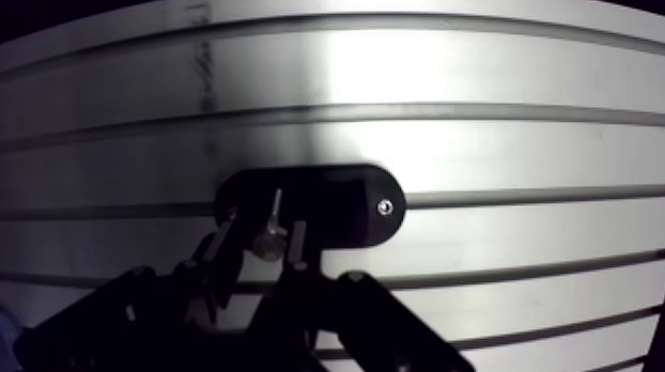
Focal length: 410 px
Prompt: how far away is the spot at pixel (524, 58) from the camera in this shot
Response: It's about 207 millimetres away.

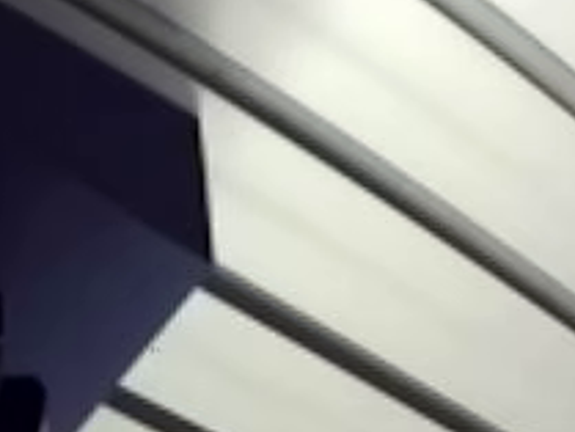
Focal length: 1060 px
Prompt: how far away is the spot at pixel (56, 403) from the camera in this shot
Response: It's about 216 millimetres away.

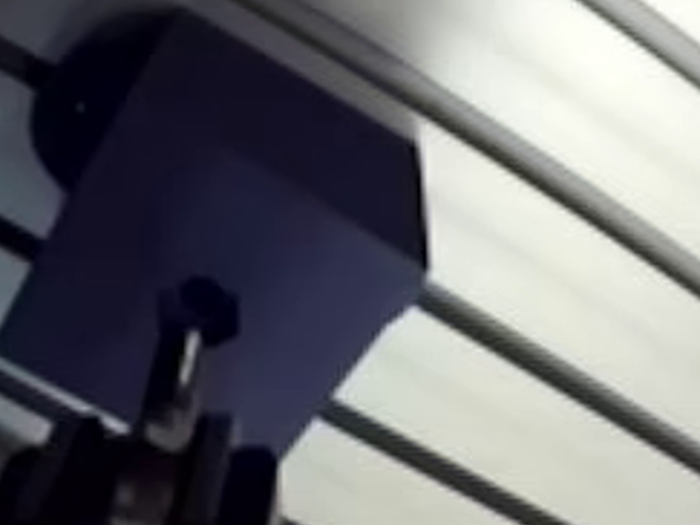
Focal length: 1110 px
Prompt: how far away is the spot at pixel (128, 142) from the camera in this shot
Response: It's about 226 millimetres away.

